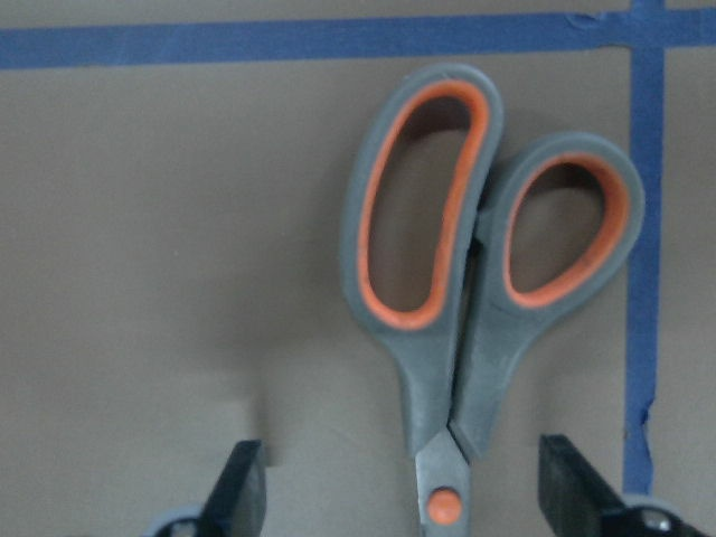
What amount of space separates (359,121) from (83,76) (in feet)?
0.242

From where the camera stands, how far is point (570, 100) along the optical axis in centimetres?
14.4

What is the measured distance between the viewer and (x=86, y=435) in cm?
15.0

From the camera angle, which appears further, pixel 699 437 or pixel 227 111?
pixel 699 437

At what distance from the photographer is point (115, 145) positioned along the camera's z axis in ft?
0.457

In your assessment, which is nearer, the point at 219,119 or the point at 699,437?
the point at 219,119

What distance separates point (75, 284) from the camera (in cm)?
14.4

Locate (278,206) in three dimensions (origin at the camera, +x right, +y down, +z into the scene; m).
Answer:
(-0.023, -0.018, 0.144)

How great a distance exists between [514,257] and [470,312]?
21 millimetres

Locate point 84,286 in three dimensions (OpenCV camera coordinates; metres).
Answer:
(-0.076, 0.005, 0.144)

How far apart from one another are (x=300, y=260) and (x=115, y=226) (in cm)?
5.1

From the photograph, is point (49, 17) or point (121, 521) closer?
point (49, 17)

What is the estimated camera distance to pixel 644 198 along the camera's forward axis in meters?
0.149

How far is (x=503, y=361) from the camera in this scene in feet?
0.470

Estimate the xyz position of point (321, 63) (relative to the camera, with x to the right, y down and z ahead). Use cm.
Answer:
(-1.0, -5.5, 13.9)

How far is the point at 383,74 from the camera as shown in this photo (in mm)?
140

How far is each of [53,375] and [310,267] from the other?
0.079 metres

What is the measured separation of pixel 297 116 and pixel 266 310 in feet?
0.178

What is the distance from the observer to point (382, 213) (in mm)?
146

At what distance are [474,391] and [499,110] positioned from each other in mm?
76

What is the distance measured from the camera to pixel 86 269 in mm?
143
